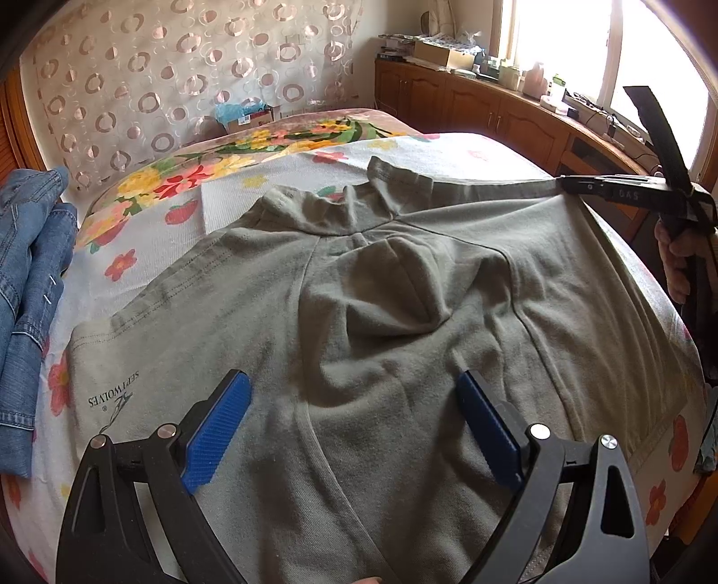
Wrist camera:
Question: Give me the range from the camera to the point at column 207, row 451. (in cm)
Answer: 7.1 cm.

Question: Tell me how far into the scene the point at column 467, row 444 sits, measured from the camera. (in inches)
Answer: 3.7 in.

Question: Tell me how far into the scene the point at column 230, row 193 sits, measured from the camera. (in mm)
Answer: 204 mm.

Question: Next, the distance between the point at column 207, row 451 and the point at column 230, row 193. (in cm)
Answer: 20.0 cm.

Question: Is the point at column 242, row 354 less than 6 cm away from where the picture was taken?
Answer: No.

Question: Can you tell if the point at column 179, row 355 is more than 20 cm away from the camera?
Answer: No.

